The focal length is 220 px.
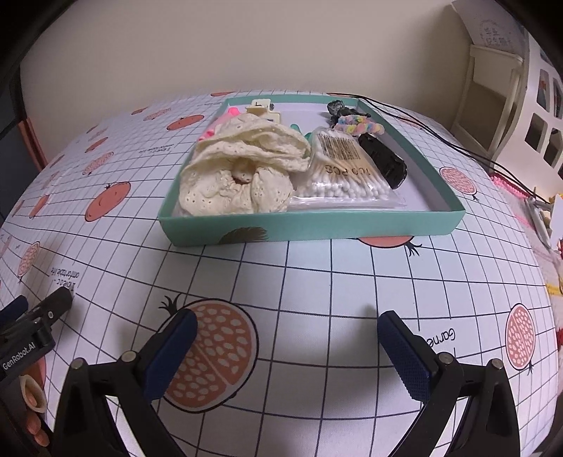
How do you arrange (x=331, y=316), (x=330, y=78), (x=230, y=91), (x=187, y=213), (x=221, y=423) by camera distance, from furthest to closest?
1. (x=230, y=91)
2. (x=330, y=78)
3. (x=187, y=213)
4. (x=331, y=316)
5. (x=221, y=423)

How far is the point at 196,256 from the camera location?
0.142 metres

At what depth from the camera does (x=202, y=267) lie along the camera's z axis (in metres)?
0.137

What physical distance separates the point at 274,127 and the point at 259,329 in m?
0.125

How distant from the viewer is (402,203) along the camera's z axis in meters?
0.170

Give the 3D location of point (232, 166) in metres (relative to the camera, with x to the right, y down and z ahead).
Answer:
(-0.035, -0.055, 0.136)

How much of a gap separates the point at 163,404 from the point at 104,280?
108 millimetres

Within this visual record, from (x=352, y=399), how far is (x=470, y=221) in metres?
0.212

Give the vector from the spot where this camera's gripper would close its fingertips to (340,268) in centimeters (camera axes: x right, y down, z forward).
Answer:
(3.5, -2.3, 0.7)

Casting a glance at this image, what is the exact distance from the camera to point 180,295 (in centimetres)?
12.3

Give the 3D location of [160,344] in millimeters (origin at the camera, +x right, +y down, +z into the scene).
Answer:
(-50, 39, 70)

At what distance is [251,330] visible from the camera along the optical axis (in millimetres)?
112

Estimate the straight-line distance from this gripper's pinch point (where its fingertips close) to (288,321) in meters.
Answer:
0.014

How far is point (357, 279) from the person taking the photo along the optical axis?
5.18 inches

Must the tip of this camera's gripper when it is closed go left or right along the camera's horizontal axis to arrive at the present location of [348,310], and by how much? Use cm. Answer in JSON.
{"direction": "right", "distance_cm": 3.6}

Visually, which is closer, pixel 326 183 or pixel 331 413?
pixel 331 413

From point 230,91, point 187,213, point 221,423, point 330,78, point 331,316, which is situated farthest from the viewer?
point 230,91

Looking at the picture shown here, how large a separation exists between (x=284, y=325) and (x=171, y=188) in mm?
121

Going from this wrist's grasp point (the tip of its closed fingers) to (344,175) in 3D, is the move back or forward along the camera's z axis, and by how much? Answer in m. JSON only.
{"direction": "forward", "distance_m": 0.020}

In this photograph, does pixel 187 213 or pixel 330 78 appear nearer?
pixel 187 213

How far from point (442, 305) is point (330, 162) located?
132 millimetres

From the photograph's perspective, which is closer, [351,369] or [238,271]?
[351,369]

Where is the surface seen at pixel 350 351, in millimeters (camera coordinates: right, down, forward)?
(35, 56, 105)

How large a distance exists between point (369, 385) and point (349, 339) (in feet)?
0.098

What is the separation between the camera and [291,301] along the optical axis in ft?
0.404

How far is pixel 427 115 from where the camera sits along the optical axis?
428 millimetres

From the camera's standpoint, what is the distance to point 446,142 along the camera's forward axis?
0.295 metres
